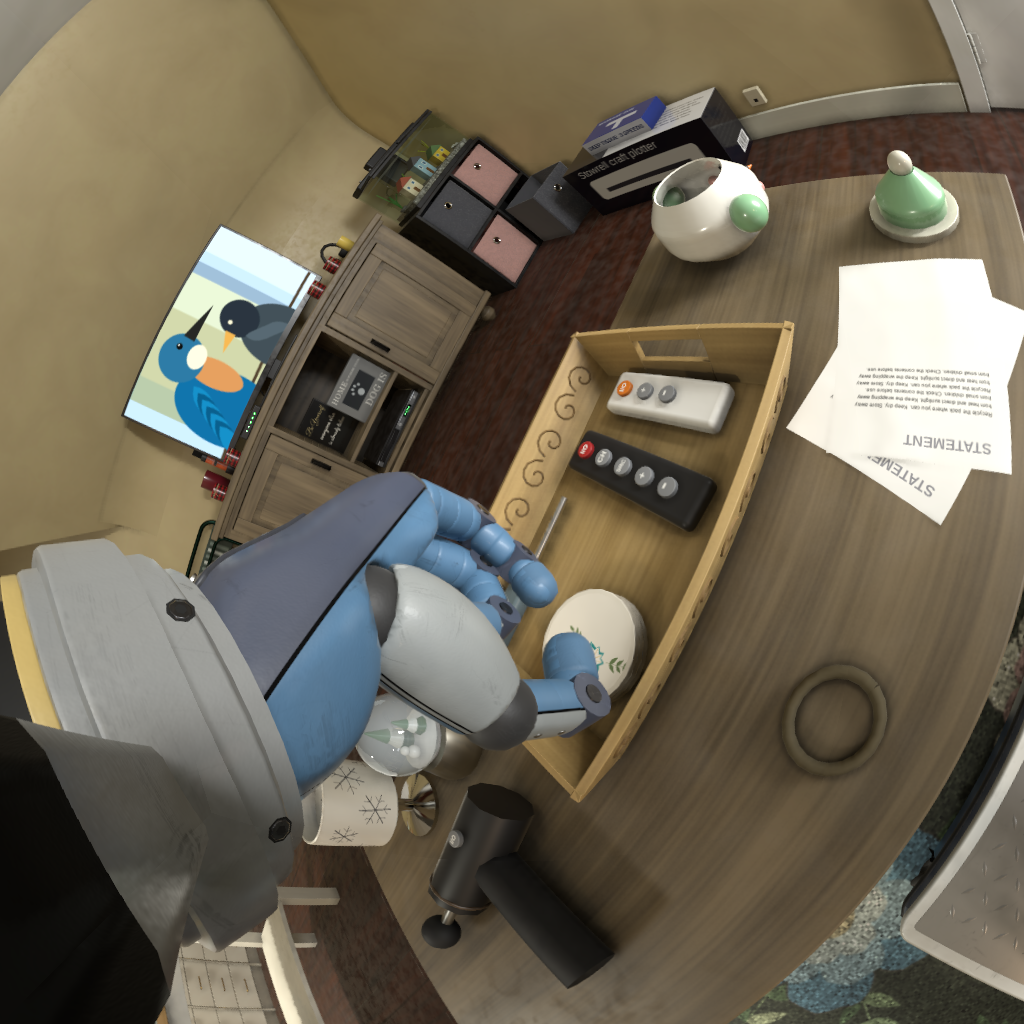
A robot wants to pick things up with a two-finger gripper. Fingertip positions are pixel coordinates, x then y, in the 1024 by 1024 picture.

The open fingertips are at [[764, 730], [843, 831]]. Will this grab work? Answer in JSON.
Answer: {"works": false, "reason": "slips"}

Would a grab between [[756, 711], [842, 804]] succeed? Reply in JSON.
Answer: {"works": false, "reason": "slips"}

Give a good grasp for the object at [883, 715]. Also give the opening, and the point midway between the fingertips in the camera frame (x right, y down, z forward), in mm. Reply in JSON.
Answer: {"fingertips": [[815, 653], [849, 790]], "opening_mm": 90, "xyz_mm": [190, 123, 194]}

